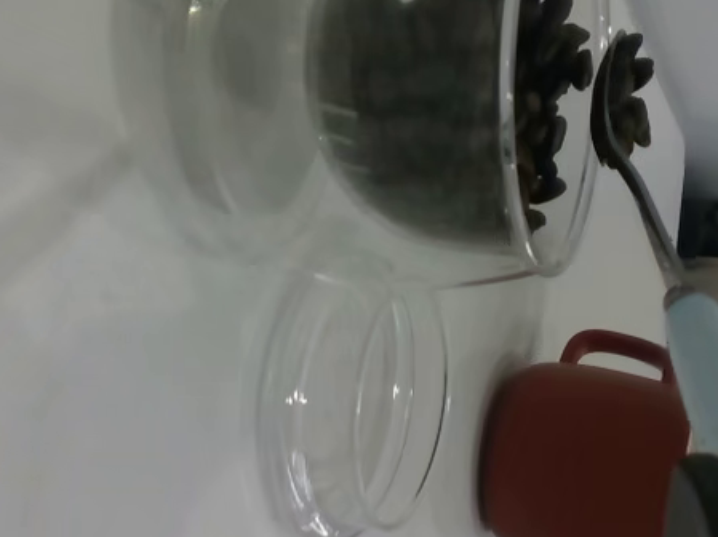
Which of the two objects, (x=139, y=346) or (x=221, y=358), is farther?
(x=221, y=358)

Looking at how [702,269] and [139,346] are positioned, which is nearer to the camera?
[139,346]

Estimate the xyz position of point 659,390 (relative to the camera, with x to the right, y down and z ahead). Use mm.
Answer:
(131, 53, 421)

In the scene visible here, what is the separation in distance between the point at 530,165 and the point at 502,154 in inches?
1.31

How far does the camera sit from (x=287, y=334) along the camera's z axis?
26.6cm

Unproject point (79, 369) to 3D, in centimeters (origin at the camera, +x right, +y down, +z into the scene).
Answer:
(-5.5, 2.0, 19.6)

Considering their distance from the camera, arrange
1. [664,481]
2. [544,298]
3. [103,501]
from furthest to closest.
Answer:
[544,298], [664,481], [103,501]

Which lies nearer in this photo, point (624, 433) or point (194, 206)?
point (194, 206)

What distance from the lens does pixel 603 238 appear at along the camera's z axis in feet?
2.104

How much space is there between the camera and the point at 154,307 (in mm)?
215

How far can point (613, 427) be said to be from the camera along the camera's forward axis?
40.5 cm

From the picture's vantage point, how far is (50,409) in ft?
0.622

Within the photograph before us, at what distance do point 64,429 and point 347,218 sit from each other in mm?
123

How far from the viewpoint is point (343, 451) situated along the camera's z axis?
30.4 cm

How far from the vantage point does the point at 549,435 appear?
411 mm

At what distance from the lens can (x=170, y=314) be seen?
8.67 inches

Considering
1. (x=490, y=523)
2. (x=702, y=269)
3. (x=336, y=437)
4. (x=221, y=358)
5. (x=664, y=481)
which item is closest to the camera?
(x=221, y=358)

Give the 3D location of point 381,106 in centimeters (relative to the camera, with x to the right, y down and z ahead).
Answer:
(0.5, -3.3, 20.0)

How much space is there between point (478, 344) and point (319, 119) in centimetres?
22.2

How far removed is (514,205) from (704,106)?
0.780 m

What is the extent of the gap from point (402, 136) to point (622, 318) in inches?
22.33

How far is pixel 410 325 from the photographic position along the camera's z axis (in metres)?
0.344

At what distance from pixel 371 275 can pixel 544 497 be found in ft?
0.505
